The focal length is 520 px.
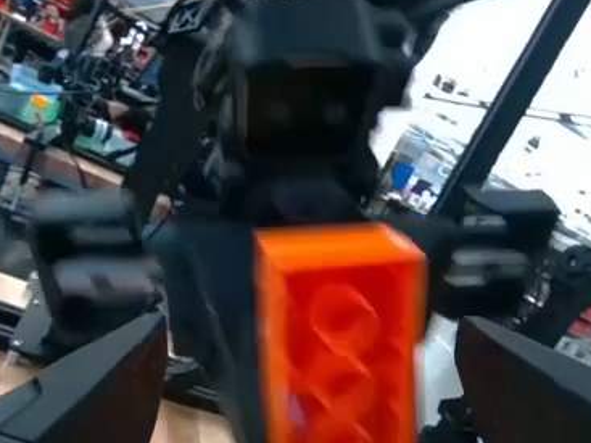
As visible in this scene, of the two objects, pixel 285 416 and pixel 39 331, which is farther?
pixel 39 331

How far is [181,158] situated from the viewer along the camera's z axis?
571 millimetres

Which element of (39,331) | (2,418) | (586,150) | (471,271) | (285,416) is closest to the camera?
(2,418)

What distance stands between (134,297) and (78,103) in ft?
4.989

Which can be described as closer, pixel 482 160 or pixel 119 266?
pixel 119 266

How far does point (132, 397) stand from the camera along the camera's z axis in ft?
0.271

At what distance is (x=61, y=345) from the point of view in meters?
0.602

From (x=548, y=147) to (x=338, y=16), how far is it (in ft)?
15.830

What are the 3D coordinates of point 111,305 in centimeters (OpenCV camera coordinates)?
(-7.0, 3.2, 19.4)

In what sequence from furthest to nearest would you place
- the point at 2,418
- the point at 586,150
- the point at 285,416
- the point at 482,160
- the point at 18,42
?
the point at 18,42, the point at 586,150, the point at 482,160, the point at 285,416, the point at 2,418

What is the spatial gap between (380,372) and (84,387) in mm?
64

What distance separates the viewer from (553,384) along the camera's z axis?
3.01 inches

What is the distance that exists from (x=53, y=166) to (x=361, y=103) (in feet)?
4.911

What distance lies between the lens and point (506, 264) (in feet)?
0.661

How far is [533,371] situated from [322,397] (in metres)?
0.045

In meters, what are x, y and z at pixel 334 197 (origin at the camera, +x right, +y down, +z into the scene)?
(0.014, -0.009, 0.191)

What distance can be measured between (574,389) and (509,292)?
140 millimetres

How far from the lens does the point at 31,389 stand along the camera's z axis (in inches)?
2.72

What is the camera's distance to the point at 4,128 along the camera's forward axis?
1515mm

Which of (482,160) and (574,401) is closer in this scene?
(574,401)

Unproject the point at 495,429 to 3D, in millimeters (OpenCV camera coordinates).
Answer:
(35, 37, 92)

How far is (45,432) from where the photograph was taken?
5.8cm

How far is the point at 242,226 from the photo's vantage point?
17.3 centimetres
